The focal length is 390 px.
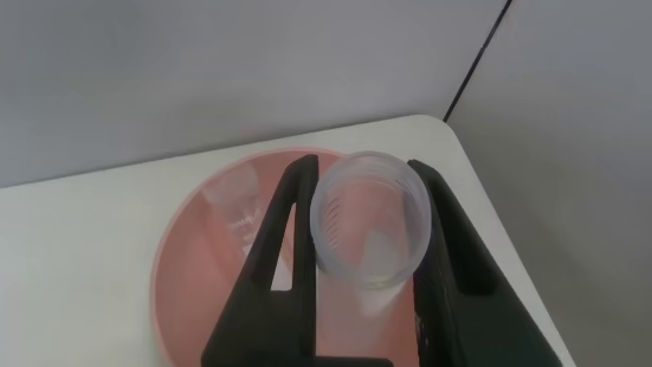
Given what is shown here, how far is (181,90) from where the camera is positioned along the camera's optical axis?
0.255 metres

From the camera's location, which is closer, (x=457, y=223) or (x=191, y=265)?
(x=457, y=223)

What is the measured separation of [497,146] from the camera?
1.171 feet

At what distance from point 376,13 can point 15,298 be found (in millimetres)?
296

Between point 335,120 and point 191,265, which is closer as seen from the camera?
point 191,265

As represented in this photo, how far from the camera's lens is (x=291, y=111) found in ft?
1.001

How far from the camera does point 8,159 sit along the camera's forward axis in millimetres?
263

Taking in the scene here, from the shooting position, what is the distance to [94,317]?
24.4 cm

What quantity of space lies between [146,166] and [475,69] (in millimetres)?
281

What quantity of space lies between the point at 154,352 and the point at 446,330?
22.4 cm

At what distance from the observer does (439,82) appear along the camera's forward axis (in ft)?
1.067

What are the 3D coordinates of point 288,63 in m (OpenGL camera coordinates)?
(-0.026, 0.081, -0.261)

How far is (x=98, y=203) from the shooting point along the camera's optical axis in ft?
0.928

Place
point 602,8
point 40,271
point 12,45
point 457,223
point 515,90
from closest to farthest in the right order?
point 457,223
point 12,45
point 602,8
point 40,271
point 515,90

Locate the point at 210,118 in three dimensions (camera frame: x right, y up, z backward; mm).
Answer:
(-86, 48, -285)

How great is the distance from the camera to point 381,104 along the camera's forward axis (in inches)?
12.95

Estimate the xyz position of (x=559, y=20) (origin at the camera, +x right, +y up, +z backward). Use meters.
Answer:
(0.153, 0.107, -0.250)

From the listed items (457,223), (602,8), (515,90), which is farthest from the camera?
(515,90)

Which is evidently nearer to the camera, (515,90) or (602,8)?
(602,8)

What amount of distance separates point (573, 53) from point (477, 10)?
2.78 inches

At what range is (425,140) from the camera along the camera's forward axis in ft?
1.105

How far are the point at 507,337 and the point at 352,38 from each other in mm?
229

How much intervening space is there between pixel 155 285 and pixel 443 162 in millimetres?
240
